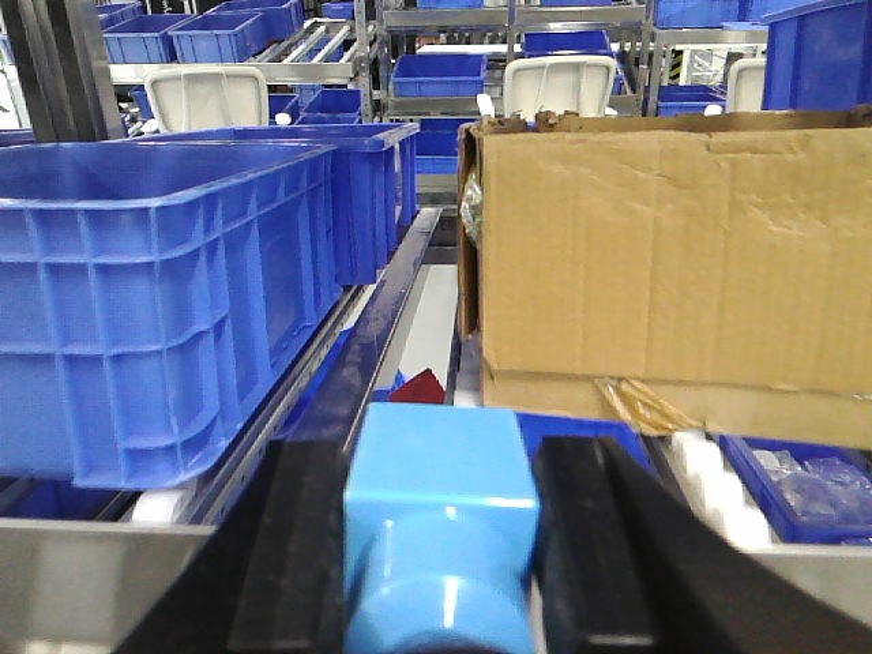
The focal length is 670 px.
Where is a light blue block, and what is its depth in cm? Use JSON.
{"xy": [440, 493], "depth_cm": 10.2}
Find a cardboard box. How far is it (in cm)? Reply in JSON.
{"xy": [686, 255], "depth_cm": 40.9}
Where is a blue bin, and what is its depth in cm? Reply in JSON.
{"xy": [158, 293], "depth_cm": 34.5}
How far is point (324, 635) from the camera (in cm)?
7.6
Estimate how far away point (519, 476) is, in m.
0.108
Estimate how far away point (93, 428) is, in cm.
36.9
